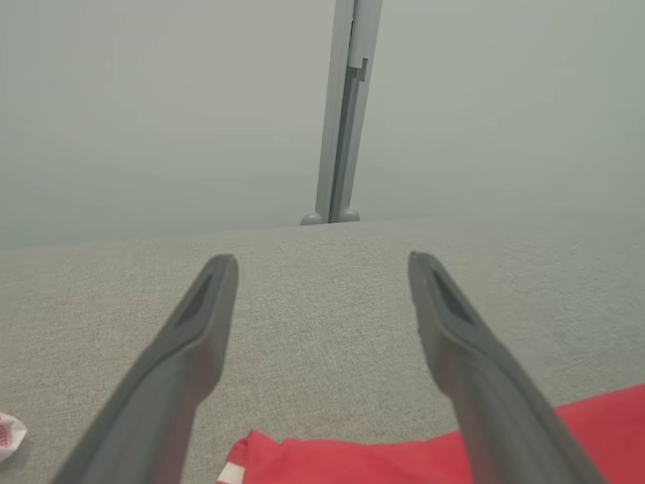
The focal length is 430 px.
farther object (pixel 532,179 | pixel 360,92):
Pixel 532,179
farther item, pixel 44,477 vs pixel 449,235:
Pixel 449,235
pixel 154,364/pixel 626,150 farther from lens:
Pixel 626,150
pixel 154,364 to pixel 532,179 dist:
37 inches
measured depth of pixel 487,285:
14 inches
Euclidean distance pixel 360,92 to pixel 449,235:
13 inches
